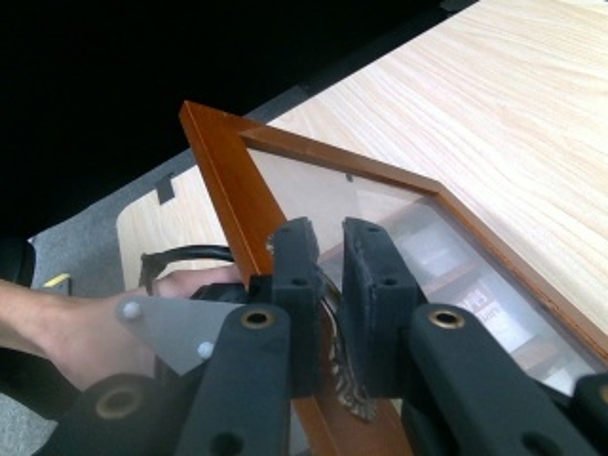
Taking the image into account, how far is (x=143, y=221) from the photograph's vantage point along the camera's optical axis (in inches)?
19.56

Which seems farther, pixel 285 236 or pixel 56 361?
pixel 56 361

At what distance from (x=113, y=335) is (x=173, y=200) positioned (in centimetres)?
31.4

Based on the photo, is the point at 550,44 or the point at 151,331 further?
the point at 550,44

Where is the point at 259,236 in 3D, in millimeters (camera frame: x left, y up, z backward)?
(16, -3, -145)

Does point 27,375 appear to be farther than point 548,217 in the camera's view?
Yes

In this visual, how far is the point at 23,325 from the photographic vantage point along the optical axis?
0.757 feet

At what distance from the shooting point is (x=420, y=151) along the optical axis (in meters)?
0.412

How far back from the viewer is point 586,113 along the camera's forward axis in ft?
1.222

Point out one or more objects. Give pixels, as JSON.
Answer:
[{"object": "glass lid", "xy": [221, 171]}]

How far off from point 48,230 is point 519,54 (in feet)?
6.417

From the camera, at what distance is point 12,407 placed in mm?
1271

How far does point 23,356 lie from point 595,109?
0.627 metres

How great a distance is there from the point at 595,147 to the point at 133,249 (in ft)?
1.522

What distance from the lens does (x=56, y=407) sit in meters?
0.512

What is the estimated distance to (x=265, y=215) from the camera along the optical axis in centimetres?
16.4

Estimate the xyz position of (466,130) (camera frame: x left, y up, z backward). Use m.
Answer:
(-0.158, 0.096, -0.408)

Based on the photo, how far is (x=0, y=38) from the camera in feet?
2.498
